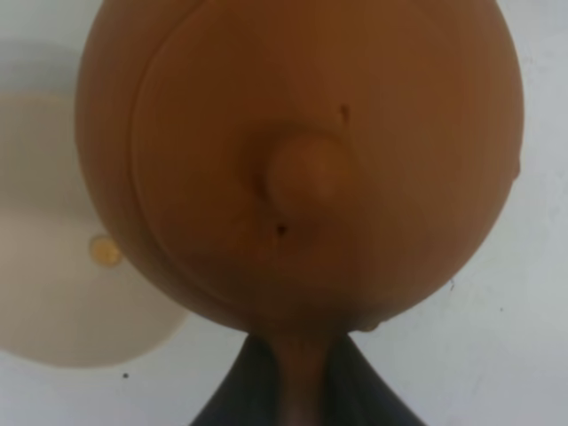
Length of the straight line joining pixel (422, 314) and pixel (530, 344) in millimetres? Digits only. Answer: 44
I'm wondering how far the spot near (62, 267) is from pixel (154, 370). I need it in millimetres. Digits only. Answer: 63
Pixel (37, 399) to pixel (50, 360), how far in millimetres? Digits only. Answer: 43
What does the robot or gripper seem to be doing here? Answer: Possibly holding or reaching for something
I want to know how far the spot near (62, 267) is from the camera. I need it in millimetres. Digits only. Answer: 200
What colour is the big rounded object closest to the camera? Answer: Brownish orange
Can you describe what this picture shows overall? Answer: A large, smooth, brownish-orange rounded object fills much of the view, with dark shapes below it at the bottom edge. Behind it on the left is a pale cream rounded shape with a small orange-yellow spot. The background is a light greyish-white surface with a few dark specks.
